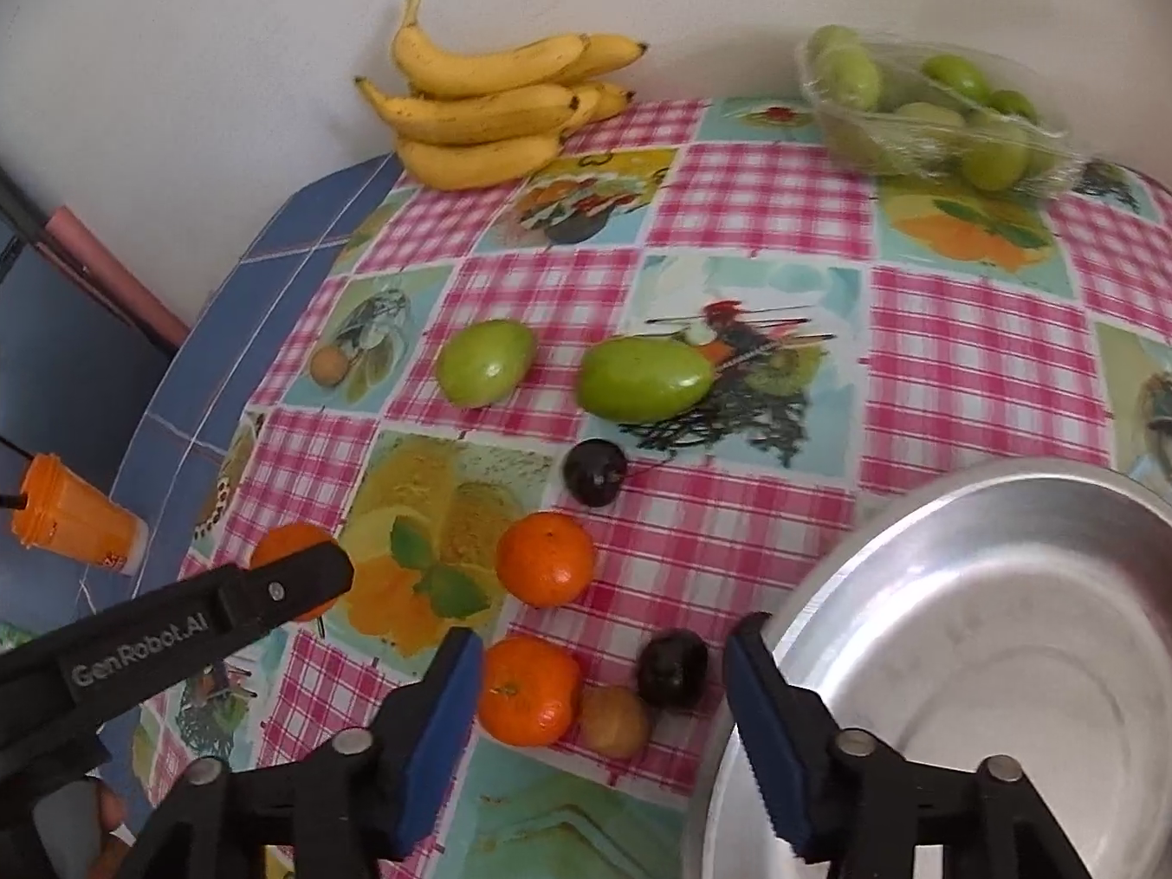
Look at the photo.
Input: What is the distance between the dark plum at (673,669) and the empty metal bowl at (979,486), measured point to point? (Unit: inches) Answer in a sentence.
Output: The dark plum at (673,669) and the empty metal bowl at (979,486) are 4.6 inches apart.
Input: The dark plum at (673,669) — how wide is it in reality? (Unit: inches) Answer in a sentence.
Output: The true width of the dark plum at (673,669) is 1.0 inches.
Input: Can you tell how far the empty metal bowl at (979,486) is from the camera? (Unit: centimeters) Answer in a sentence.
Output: The empty metal bowl at (979,486) appears at a camera distance of 14.0 centimeters.
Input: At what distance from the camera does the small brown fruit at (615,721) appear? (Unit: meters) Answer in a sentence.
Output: From where the picture was taken, the small brown fruit at (615,721) is about 0.162 meters away.
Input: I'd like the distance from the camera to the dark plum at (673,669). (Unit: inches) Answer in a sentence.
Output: The distance between the lens and the dark plum at (673,669) is 6.4 inches.
